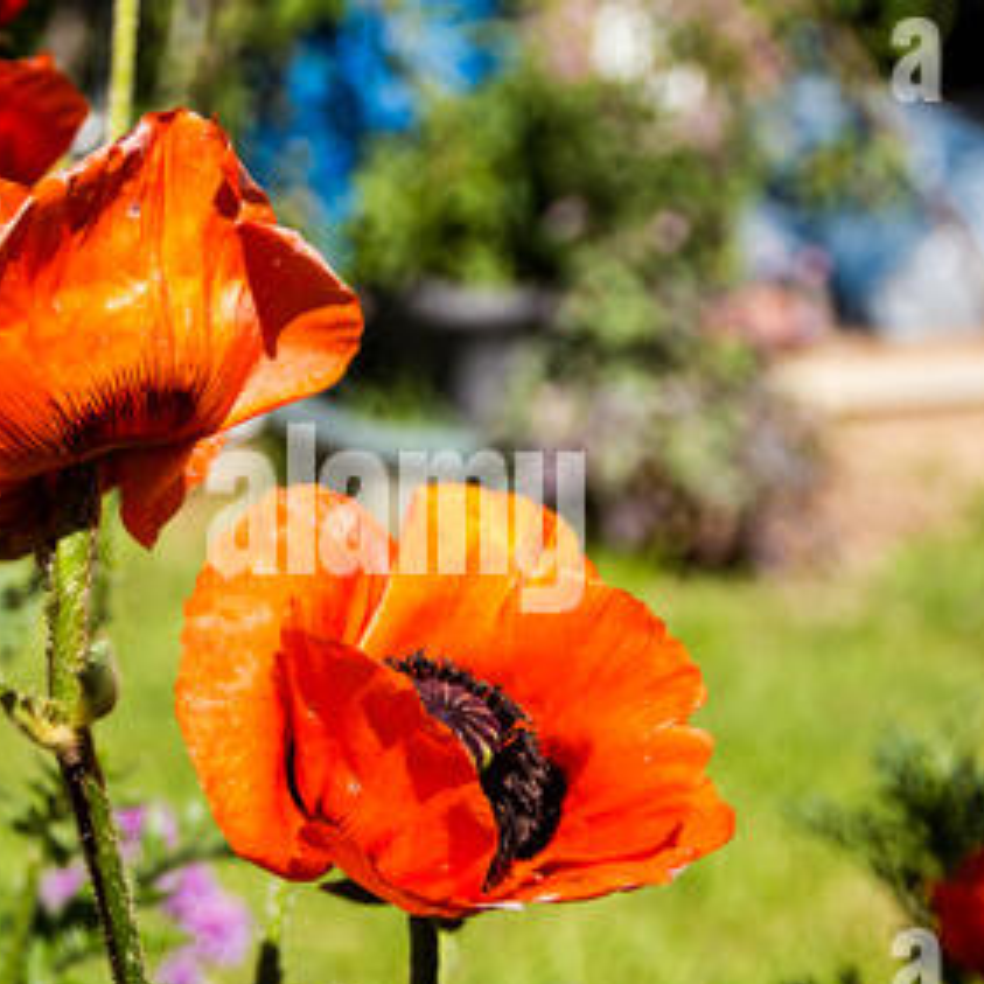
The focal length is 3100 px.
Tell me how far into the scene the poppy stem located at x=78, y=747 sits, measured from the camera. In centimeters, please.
Close to 64 cm.

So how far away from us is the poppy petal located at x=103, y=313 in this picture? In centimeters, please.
About 64 cm from the camera.

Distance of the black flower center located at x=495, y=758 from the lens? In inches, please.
Roughly 28 in from the viewpoint.

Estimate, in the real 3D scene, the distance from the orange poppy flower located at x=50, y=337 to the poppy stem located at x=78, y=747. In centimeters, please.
Somewhere around 8 cm.

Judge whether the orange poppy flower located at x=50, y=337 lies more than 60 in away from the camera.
Nope

